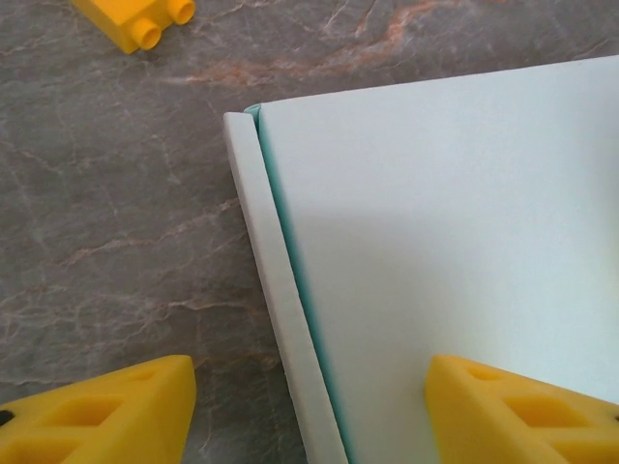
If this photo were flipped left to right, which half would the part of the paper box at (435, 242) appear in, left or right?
left
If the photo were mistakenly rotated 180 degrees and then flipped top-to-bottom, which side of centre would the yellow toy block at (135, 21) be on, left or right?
right
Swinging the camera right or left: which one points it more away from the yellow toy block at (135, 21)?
right
